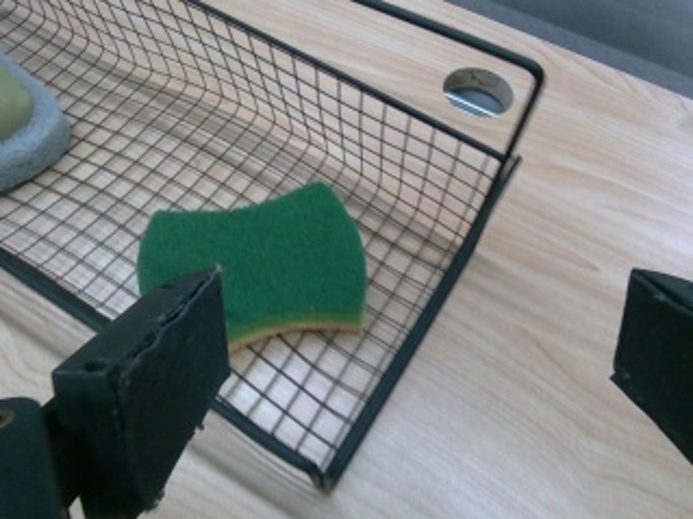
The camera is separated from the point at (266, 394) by 21 centimeters.
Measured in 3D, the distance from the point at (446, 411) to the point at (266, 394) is 8 centimeters.
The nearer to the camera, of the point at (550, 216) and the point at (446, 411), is the point at (446, 411).
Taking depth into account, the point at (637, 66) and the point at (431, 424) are 140 centimeters apart.
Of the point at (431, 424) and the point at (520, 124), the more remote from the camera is the point at (431, 424).
